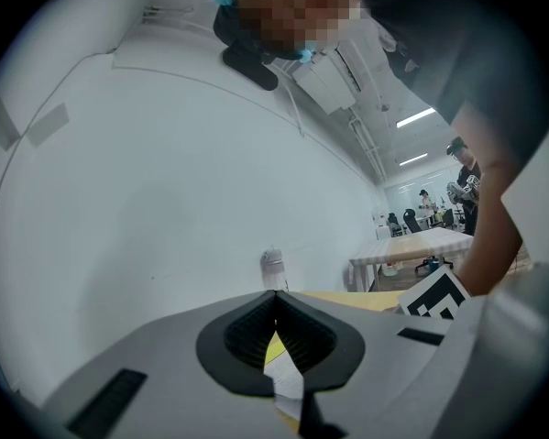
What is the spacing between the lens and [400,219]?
4.62 meters

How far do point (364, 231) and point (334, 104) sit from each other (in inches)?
82.76

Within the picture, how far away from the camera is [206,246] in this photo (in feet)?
1.65

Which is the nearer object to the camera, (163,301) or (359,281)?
(163,301)

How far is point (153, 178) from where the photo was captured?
1.373 ft

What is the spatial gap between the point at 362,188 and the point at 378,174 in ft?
8.47

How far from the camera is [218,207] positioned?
576 millimetres

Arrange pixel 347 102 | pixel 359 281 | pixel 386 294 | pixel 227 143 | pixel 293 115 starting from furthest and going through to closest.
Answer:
pixel 347 102 → pixel 293 115 → pixel 359 281 → pixel 227 143 → pixel 386 294

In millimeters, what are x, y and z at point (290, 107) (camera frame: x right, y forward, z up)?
(182, 1368, 1315)

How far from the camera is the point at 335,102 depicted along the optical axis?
1644 millimetres

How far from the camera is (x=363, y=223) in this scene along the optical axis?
7.091 ft

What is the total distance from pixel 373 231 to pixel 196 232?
3345 millimetres

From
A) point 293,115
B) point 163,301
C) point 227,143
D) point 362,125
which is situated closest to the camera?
point 163,301

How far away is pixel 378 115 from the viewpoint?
2435mm

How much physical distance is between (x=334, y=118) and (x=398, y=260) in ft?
9.78

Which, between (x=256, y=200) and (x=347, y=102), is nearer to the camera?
(x=256, y=200)

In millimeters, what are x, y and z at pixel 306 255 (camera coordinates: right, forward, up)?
(213, 888, -238)

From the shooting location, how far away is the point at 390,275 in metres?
2.22

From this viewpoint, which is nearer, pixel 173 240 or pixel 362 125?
pixel 173 240

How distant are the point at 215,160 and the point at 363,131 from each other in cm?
302.2

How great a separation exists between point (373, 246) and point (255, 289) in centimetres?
161.3

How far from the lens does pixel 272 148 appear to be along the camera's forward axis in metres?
0.94

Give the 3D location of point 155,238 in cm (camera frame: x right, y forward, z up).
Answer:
(-40.7, 38.5, -6.4)
